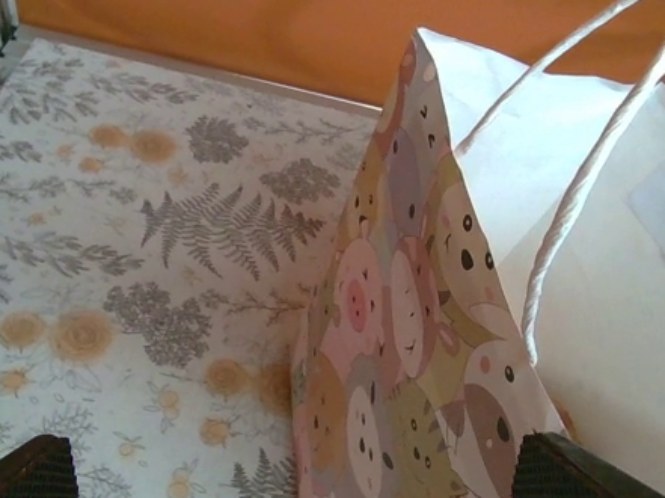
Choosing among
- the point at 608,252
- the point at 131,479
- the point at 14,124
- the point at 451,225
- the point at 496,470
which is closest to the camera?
the point at 496,470

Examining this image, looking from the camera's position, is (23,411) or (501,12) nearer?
(23,411)

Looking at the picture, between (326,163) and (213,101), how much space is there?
0.129m

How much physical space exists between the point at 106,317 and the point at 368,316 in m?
0.230

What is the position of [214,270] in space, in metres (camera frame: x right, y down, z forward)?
(-0.093, 0.017, 0.461)

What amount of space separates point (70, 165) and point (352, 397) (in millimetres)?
338

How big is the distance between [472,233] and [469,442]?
0.210 feet

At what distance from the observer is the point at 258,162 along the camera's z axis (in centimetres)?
54.3

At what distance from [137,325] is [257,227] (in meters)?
0.134

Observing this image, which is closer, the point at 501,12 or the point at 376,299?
the point at 376,299

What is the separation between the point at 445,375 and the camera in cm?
19.5

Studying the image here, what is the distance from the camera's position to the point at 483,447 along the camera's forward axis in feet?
0.575

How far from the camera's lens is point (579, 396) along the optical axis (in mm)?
316

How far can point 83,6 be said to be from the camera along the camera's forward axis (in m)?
0.588

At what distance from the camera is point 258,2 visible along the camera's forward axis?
22.80 inches

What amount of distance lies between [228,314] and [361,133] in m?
0.256

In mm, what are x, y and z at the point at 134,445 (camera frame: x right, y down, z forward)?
(-127, 127, 367)

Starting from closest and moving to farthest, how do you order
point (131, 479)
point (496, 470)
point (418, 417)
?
point (496, 470), point (418, 417), point (131, 479)

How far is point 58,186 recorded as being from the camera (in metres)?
0.469

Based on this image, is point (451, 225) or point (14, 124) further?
point (14, 124)

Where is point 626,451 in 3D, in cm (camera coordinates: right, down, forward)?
(13.8, 9.6, 28.5)

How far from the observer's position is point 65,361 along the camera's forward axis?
0.387 meters

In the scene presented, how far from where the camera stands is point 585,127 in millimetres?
270
